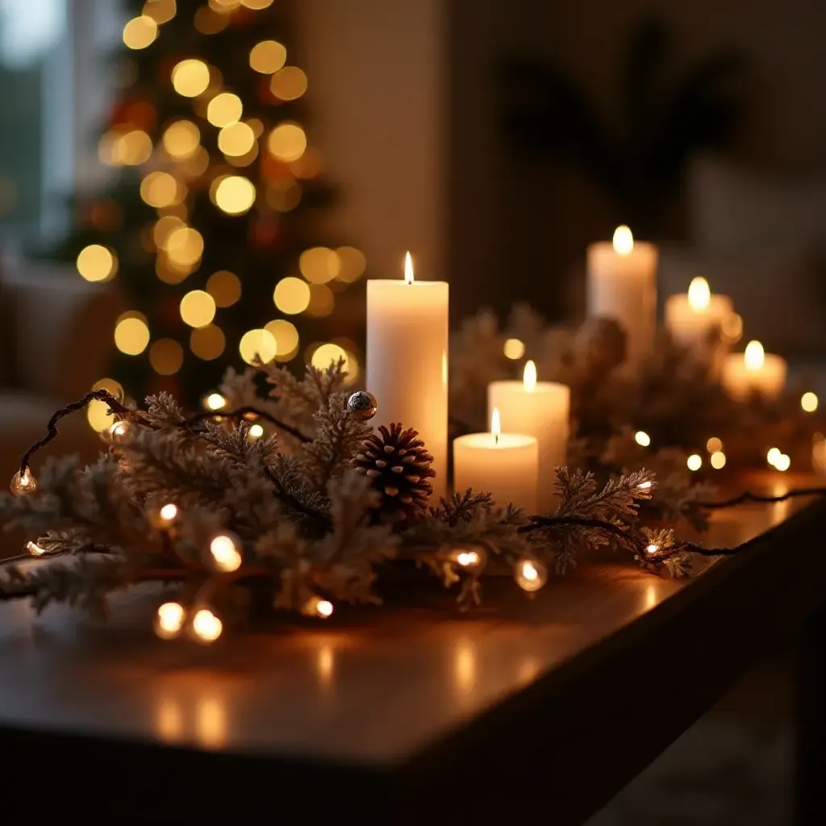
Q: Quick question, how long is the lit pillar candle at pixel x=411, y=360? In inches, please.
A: 8.3
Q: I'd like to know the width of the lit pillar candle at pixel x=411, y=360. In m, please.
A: 0.070
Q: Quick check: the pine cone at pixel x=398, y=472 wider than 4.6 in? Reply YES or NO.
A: NO
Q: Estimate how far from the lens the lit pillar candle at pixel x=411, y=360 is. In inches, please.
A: 69.3
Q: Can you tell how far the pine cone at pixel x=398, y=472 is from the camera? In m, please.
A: 1.620
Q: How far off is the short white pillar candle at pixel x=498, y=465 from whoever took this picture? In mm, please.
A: 1743
